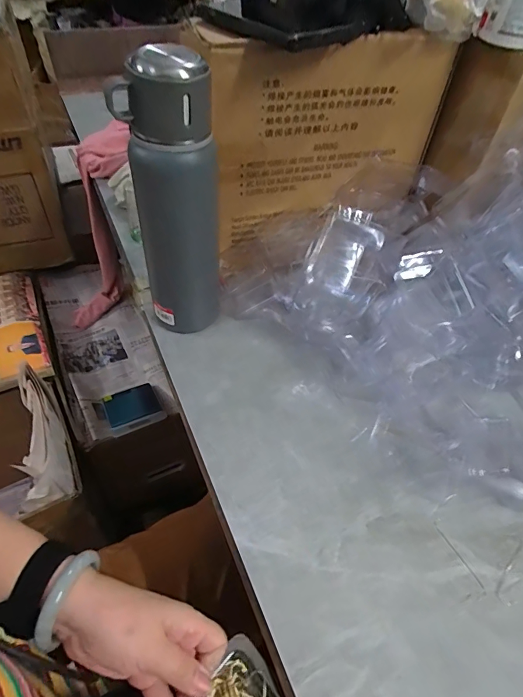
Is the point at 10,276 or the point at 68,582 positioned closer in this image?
the point at 68,582

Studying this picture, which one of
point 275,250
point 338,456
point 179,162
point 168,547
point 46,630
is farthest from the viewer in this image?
point 275,250

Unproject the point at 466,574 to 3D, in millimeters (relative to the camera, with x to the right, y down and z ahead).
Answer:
(170, 188, 338)

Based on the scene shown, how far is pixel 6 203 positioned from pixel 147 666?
0.940 metres

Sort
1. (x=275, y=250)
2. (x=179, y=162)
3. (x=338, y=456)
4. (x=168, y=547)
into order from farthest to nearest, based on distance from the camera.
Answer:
(x=275, y=250) → (x=168, y=547) → (x=338, y=456) → (x=179, y=162)

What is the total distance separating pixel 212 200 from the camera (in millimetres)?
403

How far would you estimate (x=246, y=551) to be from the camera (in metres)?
0.335

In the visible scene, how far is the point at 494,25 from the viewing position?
419 millimetres

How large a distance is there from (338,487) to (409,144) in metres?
0.428

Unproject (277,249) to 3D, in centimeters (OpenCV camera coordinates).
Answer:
(2.2, -13.9, 57.1)

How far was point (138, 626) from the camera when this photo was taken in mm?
275

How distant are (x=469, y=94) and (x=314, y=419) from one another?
0.403 m

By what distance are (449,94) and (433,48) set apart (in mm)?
59

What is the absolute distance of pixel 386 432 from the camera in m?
0.418

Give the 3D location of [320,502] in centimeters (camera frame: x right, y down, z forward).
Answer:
(5.4, 14.1, 36.9)

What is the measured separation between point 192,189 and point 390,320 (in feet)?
0.828

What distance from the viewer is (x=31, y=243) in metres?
0.941

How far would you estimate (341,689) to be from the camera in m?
0.280

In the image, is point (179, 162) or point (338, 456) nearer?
point (179, 162)

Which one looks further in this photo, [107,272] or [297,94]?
[107,272]

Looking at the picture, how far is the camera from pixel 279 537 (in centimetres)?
34.5

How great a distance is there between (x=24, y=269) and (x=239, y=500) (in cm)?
93.1

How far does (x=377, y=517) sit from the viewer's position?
36.4 centimetres
